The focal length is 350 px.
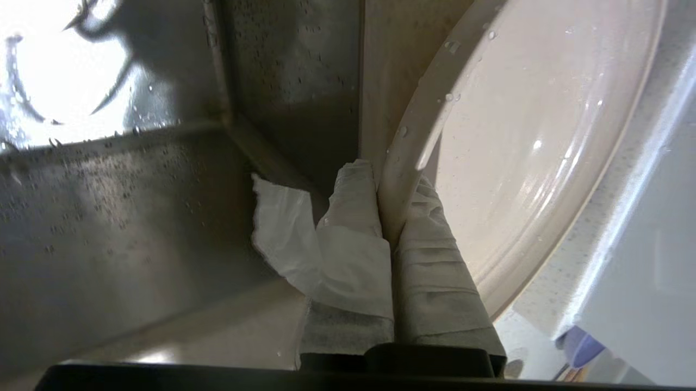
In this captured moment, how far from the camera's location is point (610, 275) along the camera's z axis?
25.5cm

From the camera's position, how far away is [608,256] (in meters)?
0.247

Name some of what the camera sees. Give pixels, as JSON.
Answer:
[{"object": "cream-white plate", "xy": [533, 136]}, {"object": "speckled counter", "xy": [565, 271]}]

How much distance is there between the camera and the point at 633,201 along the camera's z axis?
22.4cm

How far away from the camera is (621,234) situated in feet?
0.779

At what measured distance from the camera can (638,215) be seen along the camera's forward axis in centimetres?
22.7
